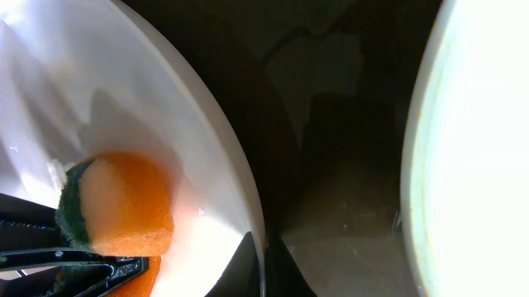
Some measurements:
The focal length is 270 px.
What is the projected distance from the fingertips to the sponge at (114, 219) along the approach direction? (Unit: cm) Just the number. 1
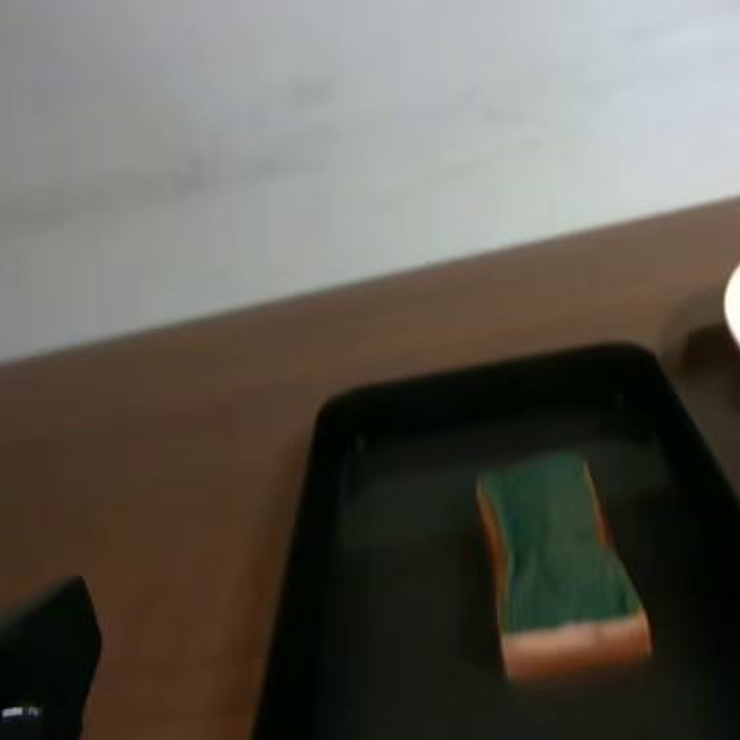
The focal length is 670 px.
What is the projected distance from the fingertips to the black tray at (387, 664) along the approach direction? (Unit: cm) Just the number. 12
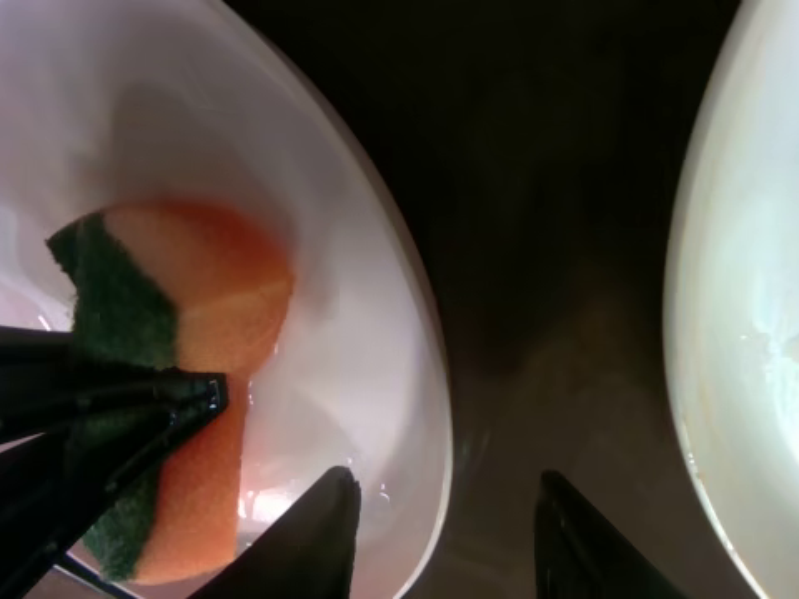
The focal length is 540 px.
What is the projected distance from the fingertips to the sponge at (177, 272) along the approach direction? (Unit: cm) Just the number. 3
